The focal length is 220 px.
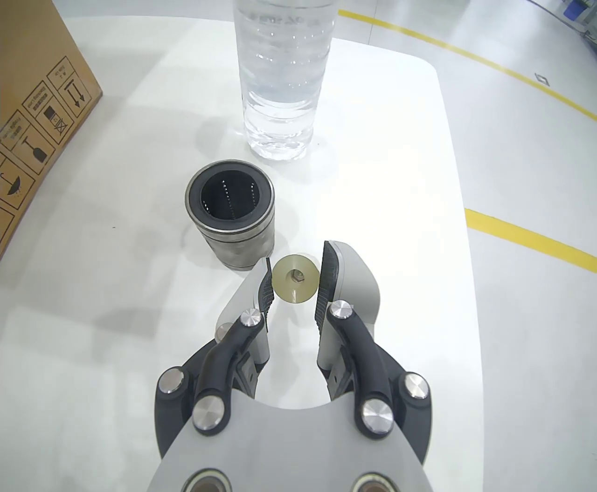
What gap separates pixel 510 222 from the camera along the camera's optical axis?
39.40 inches

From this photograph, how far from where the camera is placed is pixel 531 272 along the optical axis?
917 millimetres

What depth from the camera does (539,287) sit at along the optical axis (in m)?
0.897

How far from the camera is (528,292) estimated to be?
2.894ft

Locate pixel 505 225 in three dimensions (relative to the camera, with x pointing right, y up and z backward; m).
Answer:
(0.990, 0.128, -0.992)

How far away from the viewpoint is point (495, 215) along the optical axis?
100.6cm

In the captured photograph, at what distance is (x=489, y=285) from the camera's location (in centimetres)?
87.5

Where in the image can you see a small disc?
[292, 285]

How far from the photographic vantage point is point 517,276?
35.55 inches

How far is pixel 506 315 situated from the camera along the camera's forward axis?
2.750 ft

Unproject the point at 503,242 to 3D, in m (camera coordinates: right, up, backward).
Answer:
(0.940, 0.048, -0.957)
